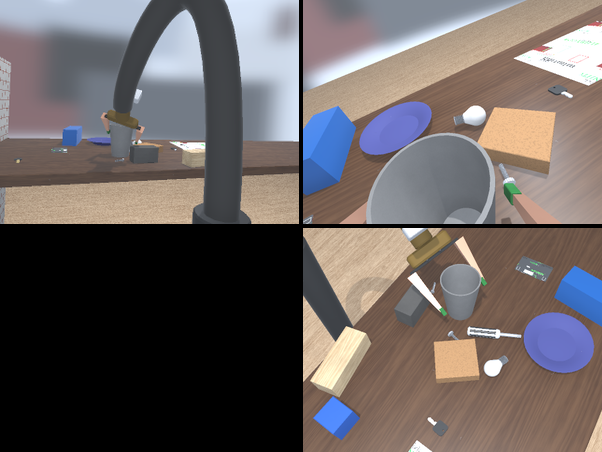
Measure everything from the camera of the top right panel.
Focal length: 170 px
Tell me how much farther the gripper must advance to line up with the box at column 519, row 138. Use centimeters. A rough figure will do. Digits only. Answer: 7
Work out where to send the fingers, relative to themselves, to reach the sheet of paper. Use centimeters. A rough figure will do. Answer: right by 29, up by 20, forward by 24
Which way is the plate from the fingertips, left or right, and how far, in centimeters? A rough figure will do. Answer: left by 11
If the end effector wanted to touch the bulb, how should it shift along each of its own axes, in centimeters? A rough figure will do. Answer: right by 4, up by 6, forward by 13
How much do the fingers need to go left or right to get in line with the box at column 519, row 138, in centimeters? A rough figure will do. Answer: right by 9
